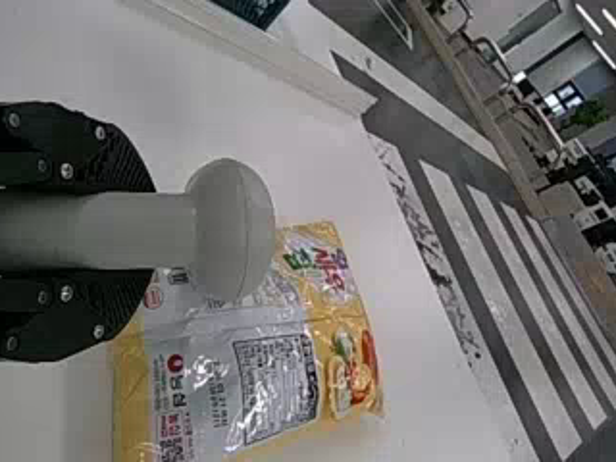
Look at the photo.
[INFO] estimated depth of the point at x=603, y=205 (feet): 26.1
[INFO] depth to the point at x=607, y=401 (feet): 12.8
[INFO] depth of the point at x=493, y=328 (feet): 9.3
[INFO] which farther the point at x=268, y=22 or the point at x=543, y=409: point at x=543, y=409
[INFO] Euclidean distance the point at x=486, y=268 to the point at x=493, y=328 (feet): 2.0
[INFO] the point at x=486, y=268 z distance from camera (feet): 10.9
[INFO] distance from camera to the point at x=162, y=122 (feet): 1.3
